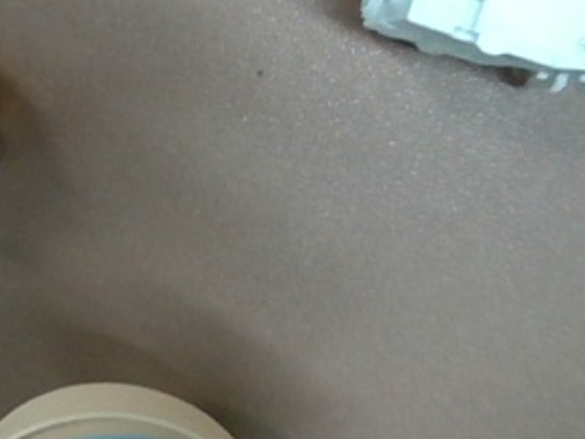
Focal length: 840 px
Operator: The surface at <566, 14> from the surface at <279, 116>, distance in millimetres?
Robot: 57
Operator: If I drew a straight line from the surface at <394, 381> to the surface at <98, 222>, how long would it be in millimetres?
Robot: 72
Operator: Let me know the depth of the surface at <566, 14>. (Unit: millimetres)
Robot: 140
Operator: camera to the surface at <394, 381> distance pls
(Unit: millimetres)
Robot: 186
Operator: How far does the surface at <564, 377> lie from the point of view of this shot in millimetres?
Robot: 191
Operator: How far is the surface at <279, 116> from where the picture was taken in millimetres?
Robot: 171
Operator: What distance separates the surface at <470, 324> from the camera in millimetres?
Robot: 186
